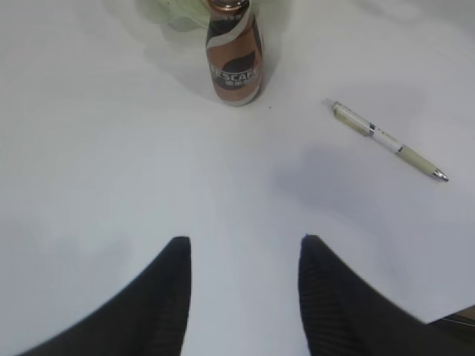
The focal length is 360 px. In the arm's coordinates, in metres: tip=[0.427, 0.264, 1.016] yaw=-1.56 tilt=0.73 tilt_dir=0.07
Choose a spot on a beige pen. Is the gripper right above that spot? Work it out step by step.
Beige pen: at (342, 113)
Going straight down, the gripper lands at: (252, 290)
Offset right in the image ≈ 0.097 m
Offset up in the image ≈ 0.182 m
Image right, in the arm's axes = (cos(yaw), sin(yaw)) = (cos(-1.56), sin(-1.56)) = (0.011, -1.000)
Image up, in the arm's axes = (-sin(yaw), cos(yaw)) = (1.000, 0.011)
Move = offset right · image right + offset up · image up = 0.097 · (0.011, -1.000) + 0.182 · (1.000, 0.011) = (0.183, -0.095) m
Goal = tip + move = (0.427, 0.264) + (0.183, -0.095) = (0.610, 0.169) m
Length of the move = √(0.183² + (-0.095)²) = 0.206 m
Lined up (within 0.02 m)? 0.206 ≥ 0.02, so no
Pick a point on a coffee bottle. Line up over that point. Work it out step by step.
Coffee bottle: at (233, 40)
Going straight down, the gripper lands at: (252, 290)
Offset right in the image ≈ -0.016 m
Offset up in the image ≈ 0.201 m
Image right, in the arm's axes = (cos(yaw), sin(yaw)) = (cos(-1.56), sin(-1.56)) = (0.011, -1.000)
Image up, in the arm's axes = (-sin(yaw), cos(yaw)) = (1.000, 0.011)
Move = offset right · image right + offset up · image up = -0.016 · (0.011, -1.000) + 0.201 · (1.000, 0.011) = (0.201, 0.018) m
Goal = tip + move = (0.427, 0.264) + (0.201, 0.018) = (0.628, 0.282) m
Length of the move = √(0.201² + 0.018²) = 0.202 m
Lined up before moving (within 0.02 m)? 0.202 ≥ 0.02, so no
